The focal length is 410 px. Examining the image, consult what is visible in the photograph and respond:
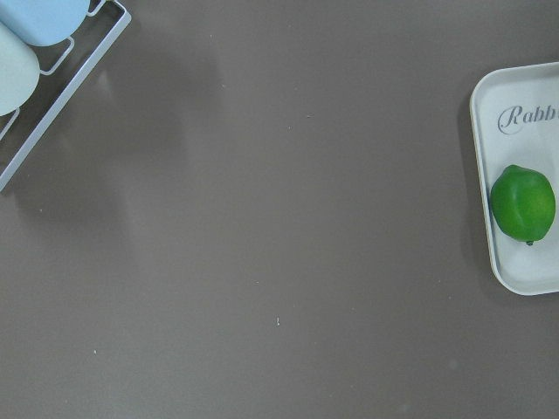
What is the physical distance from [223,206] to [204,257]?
0.055 meters

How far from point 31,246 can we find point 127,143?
0.466ft

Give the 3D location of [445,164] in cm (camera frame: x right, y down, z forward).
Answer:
(16.5, -4.7, 40.4)

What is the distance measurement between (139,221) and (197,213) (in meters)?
0.059

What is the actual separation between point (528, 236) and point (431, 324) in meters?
0.122

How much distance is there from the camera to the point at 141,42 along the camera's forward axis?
0.409m

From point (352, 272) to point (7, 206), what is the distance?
0.354 m

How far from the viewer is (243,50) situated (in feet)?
1.336

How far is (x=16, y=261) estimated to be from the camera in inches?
16.12

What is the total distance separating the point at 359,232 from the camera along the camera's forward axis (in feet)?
1.327

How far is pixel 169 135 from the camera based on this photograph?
0.408 meters

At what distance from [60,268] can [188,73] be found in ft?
0.769

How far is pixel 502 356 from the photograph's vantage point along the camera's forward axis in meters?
0.402

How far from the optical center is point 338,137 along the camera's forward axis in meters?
0.405

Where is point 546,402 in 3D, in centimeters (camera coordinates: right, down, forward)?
(26.5, 19.0, 40.1)

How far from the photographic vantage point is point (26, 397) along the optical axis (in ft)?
1.339

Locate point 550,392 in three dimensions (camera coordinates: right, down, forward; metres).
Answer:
(0.269, 0.180, 0.401)

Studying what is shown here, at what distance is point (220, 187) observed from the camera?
407mm
